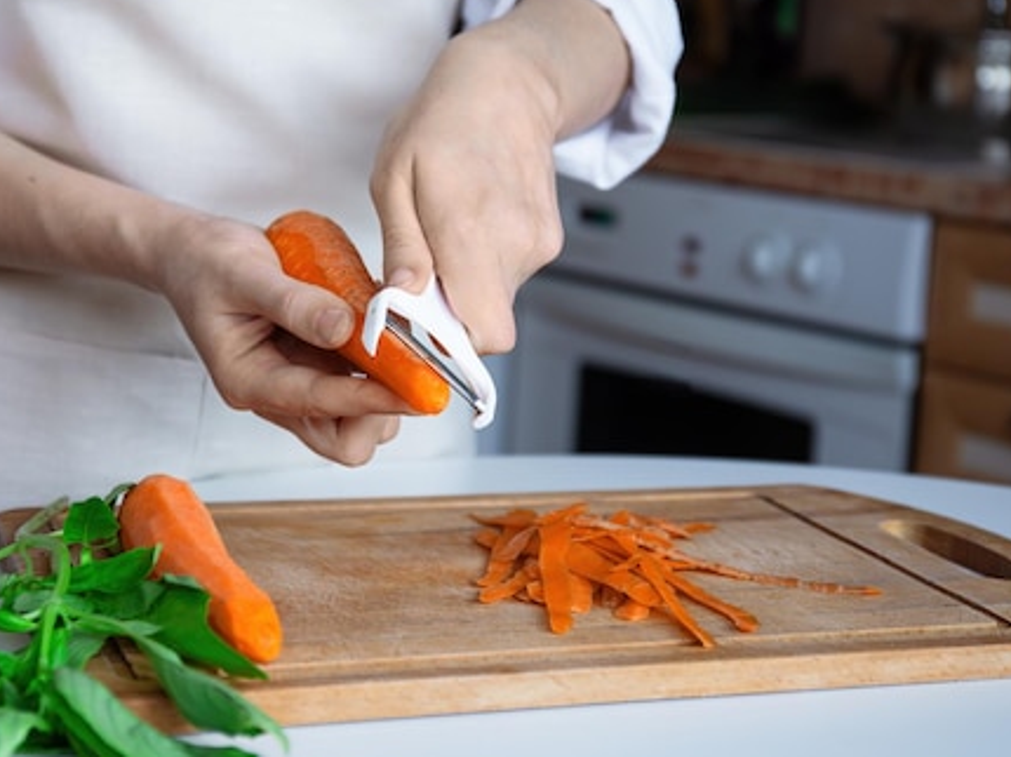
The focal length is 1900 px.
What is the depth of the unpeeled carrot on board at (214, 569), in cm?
78.8
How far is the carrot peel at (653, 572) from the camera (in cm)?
85.6
